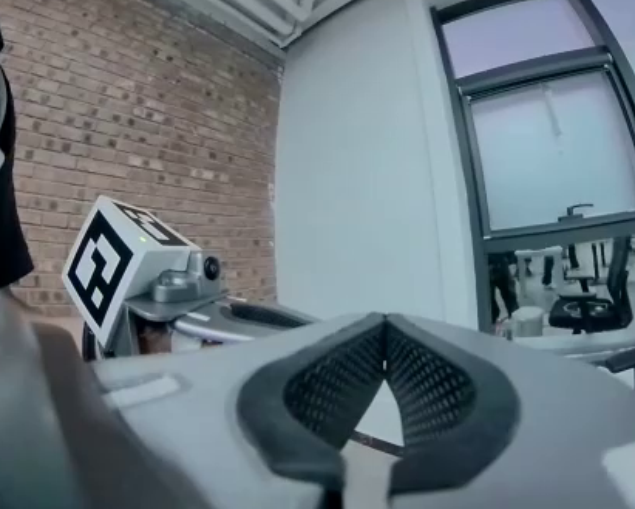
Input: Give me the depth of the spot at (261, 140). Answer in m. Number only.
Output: 1.396
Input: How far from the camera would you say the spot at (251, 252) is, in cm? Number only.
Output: 142.2
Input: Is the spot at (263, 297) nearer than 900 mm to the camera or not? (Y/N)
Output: N.
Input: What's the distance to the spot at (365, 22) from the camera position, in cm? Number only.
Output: 92.5
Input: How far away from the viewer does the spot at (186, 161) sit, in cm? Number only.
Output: 112.0
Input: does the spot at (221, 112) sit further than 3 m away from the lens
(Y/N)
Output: N.
